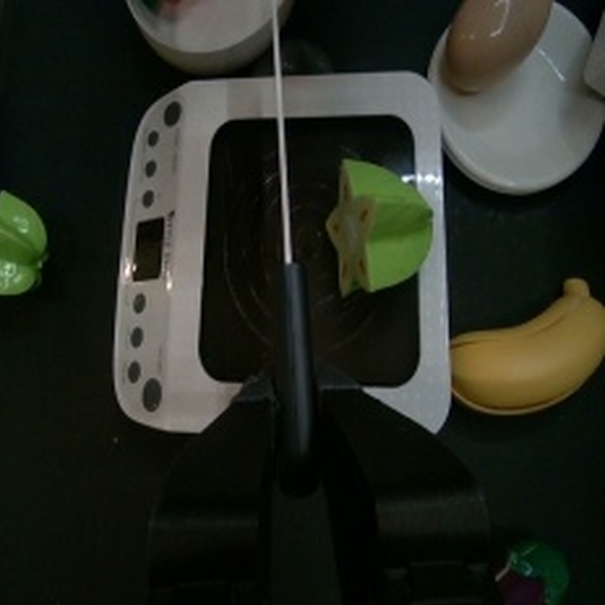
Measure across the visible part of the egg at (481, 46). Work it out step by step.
Real span: about 4.4 cm
Opposite edges: (447, 46), (530, 46)
Apparent span = 530 - 447 = 83 px
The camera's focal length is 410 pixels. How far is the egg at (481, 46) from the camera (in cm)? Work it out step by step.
Depth = focal length * real span / apparent span = 410 * 4.4 / 83 = 21.7 cm
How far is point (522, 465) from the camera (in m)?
0.217
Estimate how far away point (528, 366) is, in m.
0.198
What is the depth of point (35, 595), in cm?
22.7
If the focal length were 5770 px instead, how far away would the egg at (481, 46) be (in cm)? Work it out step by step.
Depth = focal length * real span / apparent span = 5770 * 4.4 / 83 = 305.9 cm
